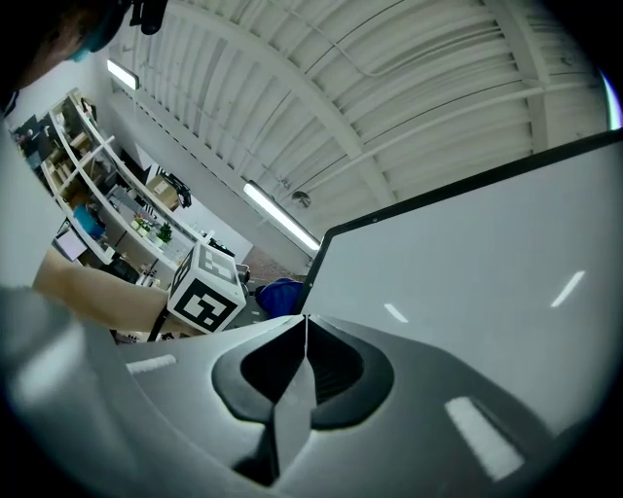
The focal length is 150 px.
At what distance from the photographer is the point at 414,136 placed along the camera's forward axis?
0.856 meters

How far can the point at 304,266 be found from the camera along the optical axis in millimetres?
2962

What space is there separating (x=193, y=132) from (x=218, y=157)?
1.895ft

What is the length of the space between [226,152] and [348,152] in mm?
1643

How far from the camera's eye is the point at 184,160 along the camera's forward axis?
1.790 m

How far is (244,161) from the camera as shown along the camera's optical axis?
170.6 centimetres

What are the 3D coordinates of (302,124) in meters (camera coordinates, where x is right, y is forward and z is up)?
(-0.044, 1.129, 1.151)

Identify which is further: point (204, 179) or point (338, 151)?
point (204, 179)

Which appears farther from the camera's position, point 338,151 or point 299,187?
point 299,187

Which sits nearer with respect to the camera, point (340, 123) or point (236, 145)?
point (340, 123)

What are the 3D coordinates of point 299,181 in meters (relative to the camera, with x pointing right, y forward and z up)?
(-0.093, 1.685, 0.803)

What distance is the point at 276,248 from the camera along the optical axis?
268.6 centimetres

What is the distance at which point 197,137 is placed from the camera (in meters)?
1.538

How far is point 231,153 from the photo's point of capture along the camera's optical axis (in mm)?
1642

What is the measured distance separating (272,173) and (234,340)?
1.977 metres

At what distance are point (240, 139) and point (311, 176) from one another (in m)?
0.975

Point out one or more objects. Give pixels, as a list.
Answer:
- cloth (283, 291)

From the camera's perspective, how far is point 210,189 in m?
2.084
